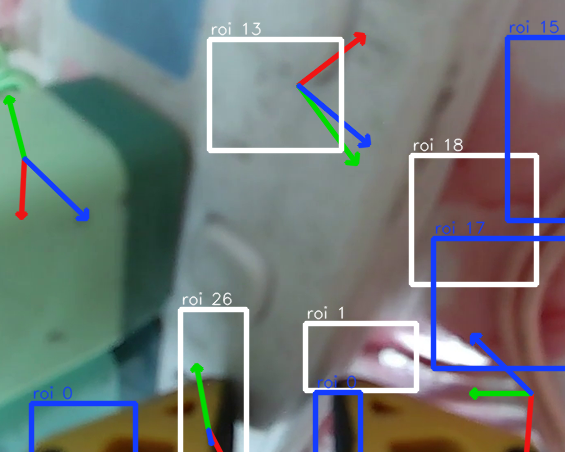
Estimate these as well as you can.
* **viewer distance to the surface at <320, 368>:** 8.5cm.
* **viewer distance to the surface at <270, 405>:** 9.2cm.
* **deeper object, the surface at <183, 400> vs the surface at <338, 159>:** The surface at <183, 400>.
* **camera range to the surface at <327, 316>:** 7.6cm.
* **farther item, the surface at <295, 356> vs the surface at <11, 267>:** The surface at <295, 356>.
